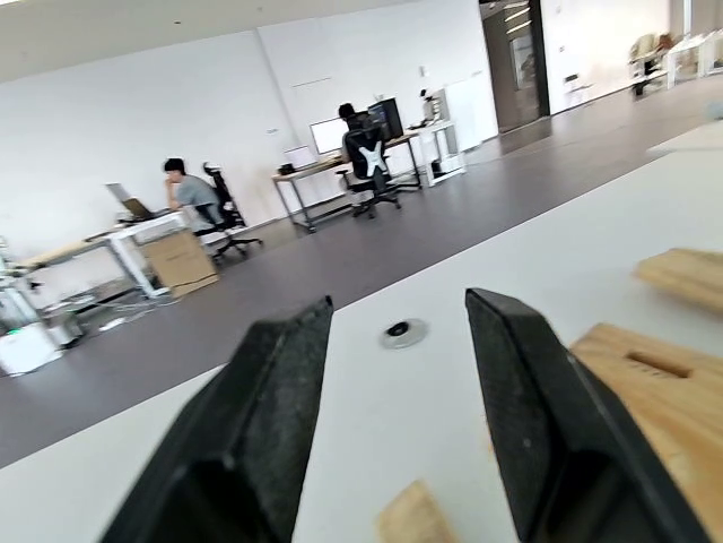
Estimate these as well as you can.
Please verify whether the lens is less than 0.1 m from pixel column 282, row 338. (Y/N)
Y
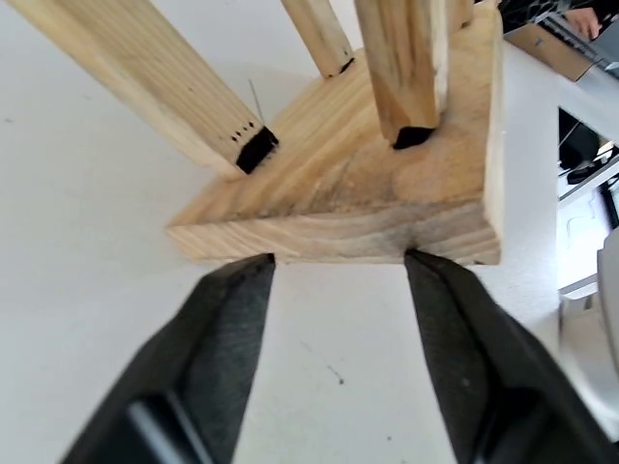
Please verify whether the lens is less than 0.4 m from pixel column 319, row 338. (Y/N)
Y
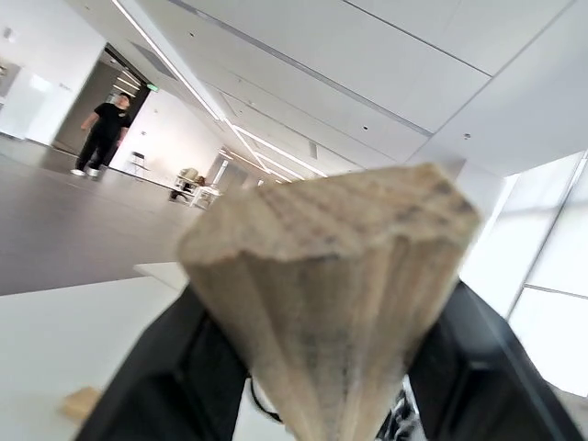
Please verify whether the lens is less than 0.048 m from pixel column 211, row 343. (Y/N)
N
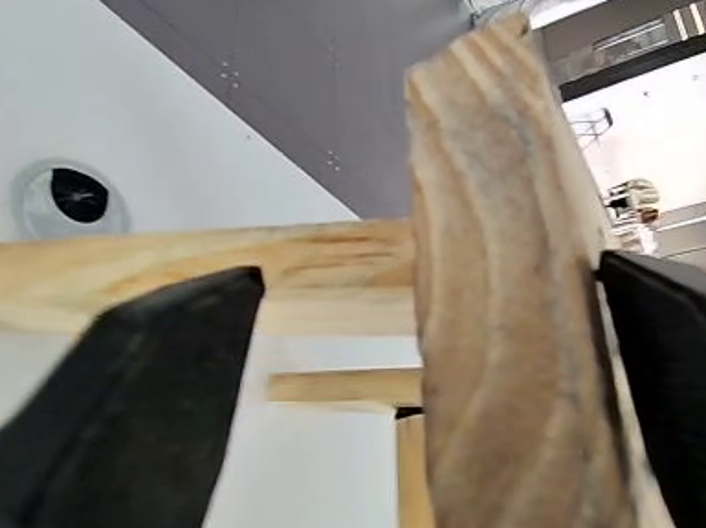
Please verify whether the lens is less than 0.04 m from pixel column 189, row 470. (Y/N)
N
